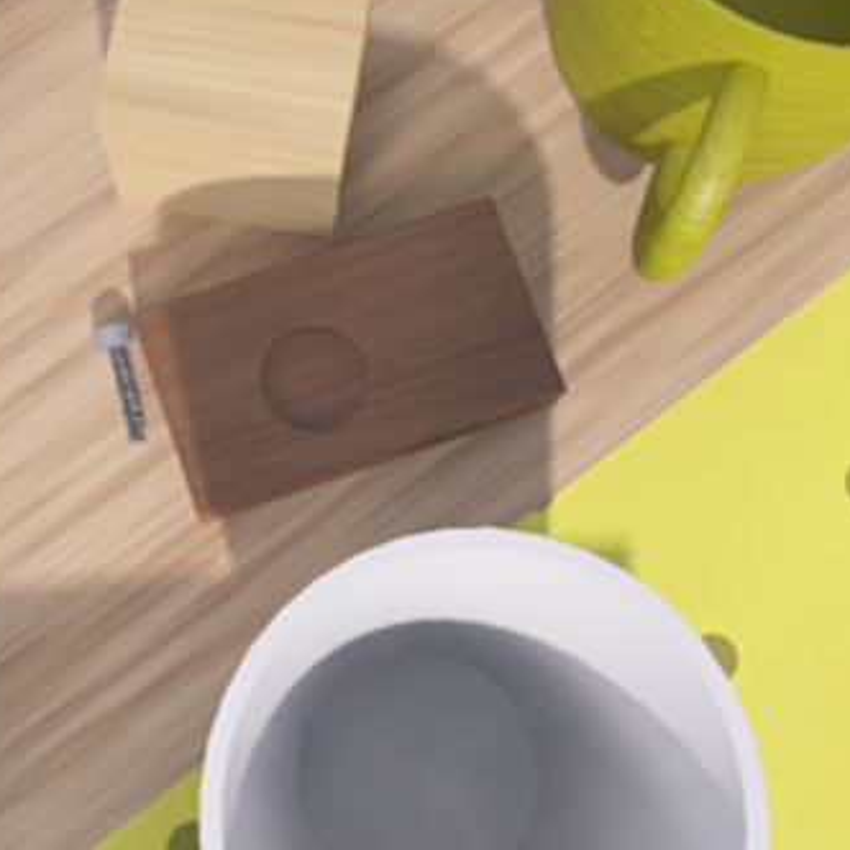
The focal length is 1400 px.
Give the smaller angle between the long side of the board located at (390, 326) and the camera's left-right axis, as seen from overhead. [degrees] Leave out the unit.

20

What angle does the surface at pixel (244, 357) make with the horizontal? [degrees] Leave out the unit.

0

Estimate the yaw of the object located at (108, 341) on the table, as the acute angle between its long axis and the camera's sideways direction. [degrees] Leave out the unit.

74

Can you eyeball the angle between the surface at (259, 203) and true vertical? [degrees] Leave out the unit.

0

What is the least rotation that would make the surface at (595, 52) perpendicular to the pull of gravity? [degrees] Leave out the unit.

86

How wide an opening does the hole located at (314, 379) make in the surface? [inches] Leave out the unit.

1.0

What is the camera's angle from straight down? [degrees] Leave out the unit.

13

